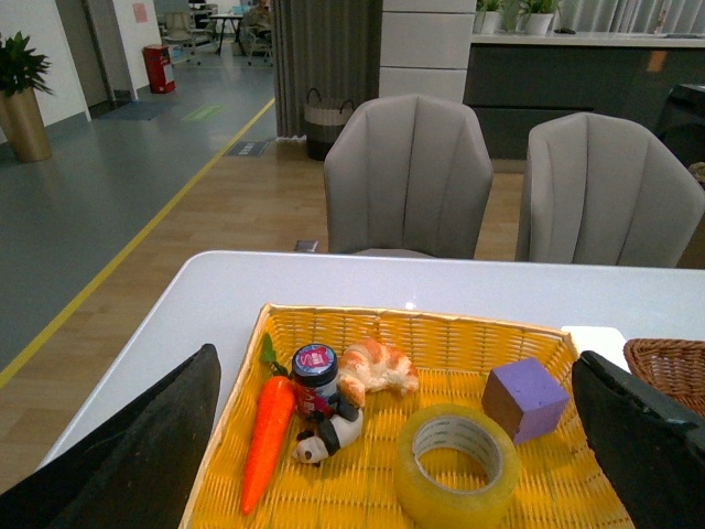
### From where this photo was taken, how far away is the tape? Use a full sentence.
The distance between the lens and the tape is 0.357 m.

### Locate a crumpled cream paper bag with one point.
I can't answer that: there isn't a crumpled cream paper bag in the photo.

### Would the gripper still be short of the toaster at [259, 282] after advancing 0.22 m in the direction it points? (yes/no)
I can't tell, because I don't see any toaster.

